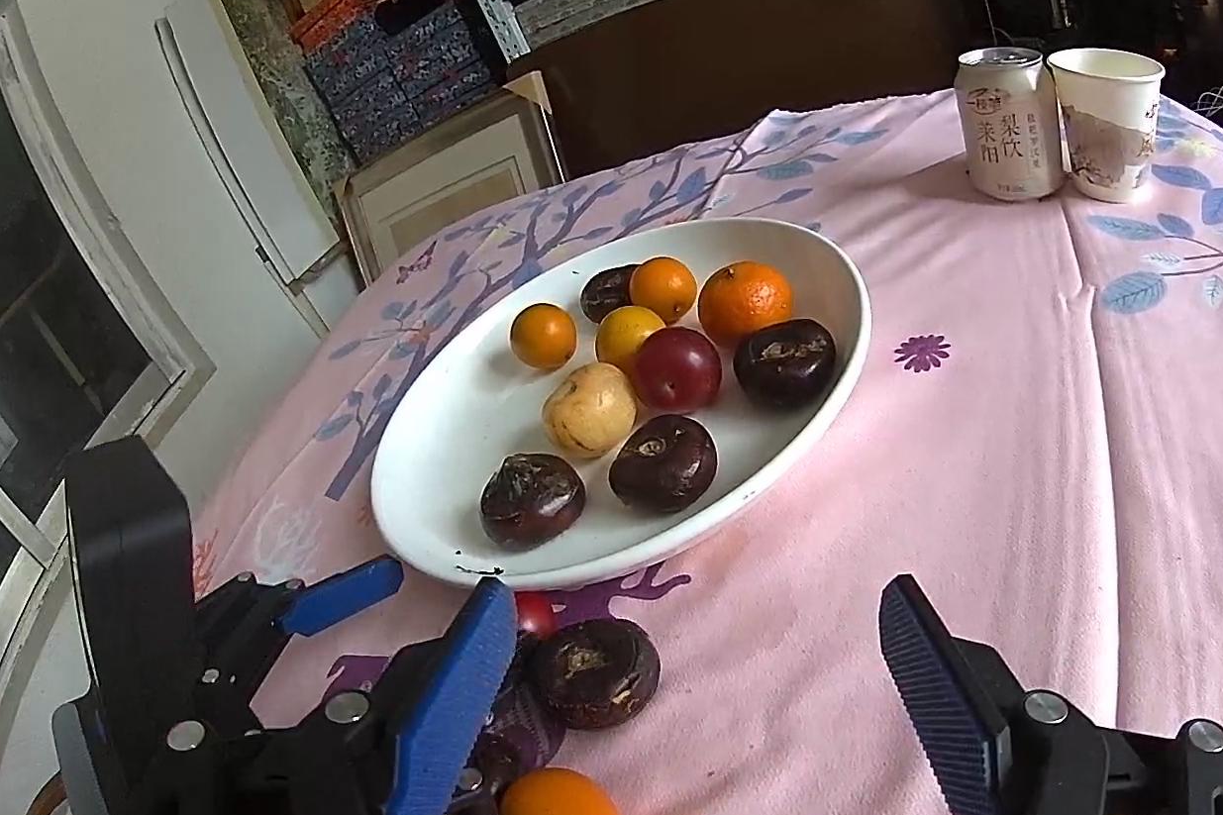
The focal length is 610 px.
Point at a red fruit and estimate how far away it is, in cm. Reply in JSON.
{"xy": [676, 371], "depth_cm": 25.3}
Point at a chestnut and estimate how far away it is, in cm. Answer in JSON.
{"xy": [665, 464], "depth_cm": 22.4}
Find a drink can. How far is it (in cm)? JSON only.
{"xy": [1001, 85], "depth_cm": 27.7}
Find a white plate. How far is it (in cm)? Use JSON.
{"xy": [473, 407], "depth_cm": 34.0}
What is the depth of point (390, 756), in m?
0.07
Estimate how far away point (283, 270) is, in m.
1.21
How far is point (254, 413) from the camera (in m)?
1.14
